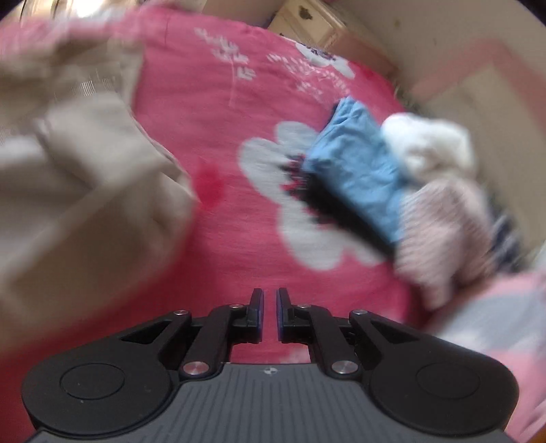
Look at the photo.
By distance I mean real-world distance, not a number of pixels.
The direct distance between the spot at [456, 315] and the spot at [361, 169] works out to 27 centimeters.
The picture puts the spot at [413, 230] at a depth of 31 centimeters.
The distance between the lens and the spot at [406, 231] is 33 centimeters.
